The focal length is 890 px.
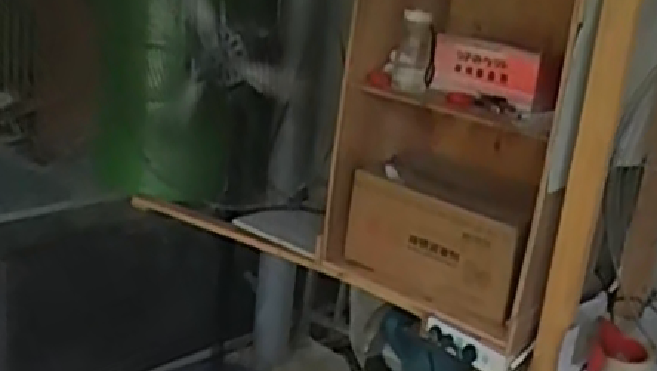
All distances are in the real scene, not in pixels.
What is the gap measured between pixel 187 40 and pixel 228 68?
330 millimetres

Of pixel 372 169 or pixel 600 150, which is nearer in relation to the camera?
pixel 600 150

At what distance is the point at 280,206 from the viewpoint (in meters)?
2.403

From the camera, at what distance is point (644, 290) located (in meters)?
1.941

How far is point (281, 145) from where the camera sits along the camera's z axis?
257.6 centimetres

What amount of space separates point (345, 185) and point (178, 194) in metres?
0.566

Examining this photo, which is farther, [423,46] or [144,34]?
[144,34]

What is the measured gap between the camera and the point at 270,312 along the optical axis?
2.912 metres

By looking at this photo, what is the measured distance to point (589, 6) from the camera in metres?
1.575

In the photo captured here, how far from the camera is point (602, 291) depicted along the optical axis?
195.4cm

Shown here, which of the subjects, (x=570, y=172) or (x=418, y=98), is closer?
(x=570, y=172)

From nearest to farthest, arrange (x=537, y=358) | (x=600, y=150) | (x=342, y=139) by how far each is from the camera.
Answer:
(x=600, y=150) < (x=537, y=358) < (x=342, y=139)

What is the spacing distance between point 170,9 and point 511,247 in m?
1.076

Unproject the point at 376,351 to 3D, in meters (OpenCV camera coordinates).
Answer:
(0.121, 0.418, 2.237)

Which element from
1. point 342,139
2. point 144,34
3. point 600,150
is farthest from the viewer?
point 144,34

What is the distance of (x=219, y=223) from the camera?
7.522ft

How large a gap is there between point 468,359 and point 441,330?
0.083 meters

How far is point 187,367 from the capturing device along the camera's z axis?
278.0cm

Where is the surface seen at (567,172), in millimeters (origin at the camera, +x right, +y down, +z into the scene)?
(440, -24, 1643)

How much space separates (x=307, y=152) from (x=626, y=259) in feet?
3.406

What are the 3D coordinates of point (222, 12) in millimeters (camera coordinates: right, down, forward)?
(-257, -420, 2147)

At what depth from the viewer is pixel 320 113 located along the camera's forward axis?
2.580m

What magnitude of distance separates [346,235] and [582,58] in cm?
76.1
